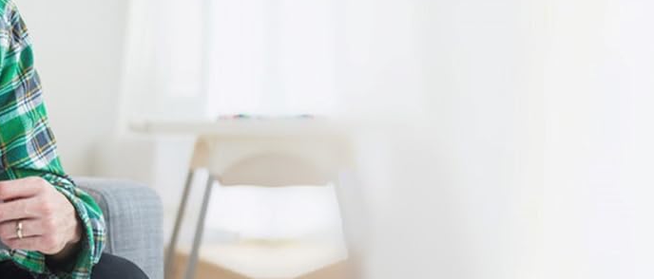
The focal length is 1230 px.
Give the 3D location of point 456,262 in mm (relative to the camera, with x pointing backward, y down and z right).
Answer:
(-3068, 304, 320)

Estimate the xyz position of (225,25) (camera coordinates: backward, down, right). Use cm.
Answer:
(-365, -34, -30)

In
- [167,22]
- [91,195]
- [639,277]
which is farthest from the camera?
[167,22]

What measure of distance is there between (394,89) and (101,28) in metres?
1.33

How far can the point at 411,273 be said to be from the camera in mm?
3154

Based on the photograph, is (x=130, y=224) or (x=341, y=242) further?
(x=341, y=242)

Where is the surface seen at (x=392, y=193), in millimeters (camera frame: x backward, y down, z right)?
(-3156, 137, 165)

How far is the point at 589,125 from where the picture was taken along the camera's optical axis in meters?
2.78

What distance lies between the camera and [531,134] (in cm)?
285

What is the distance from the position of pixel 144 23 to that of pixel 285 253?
0.97 meters

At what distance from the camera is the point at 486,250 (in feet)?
9.68

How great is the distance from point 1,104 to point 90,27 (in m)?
2.63

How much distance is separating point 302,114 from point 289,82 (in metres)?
0.14

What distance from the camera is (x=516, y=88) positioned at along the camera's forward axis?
9.45 ft

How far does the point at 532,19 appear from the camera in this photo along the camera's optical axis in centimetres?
283

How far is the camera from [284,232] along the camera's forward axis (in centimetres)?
342

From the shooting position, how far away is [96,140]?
13.4ft

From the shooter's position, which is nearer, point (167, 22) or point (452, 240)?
point (452, 240)

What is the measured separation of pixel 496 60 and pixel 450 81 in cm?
18

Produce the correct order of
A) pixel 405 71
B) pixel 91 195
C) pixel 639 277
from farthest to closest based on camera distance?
pixel 405 71, pixel 639 277, pixel 91 195

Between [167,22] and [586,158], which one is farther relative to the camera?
[167,22]

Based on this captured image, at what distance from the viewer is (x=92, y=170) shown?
4.06 m

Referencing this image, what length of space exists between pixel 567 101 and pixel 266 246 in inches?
39.7
